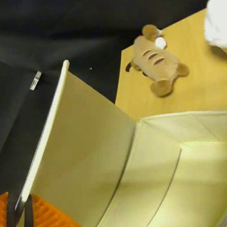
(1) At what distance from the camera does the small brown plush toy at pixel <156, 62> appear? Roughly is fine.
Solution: about 503 millimetres
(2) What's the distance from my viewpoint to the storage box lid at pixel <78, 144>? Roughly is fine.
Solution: about 189 millimetres
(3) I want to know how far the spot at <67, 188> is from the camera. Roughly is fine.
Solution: about 177 millimetres
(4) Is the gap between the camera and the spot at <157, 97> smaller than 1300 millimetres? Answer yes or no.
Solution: yes
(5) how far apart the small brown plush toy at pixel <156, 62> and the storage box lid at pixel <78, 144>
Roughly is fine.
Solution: about 400 millimetres
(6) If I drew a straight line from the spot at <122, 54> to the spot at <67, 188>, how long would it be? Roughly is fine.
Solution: about 733 millimetres
